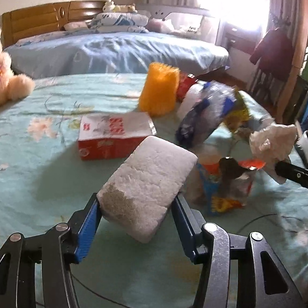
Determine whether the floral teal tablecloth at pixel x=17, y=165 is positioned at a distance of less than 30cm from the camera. yes
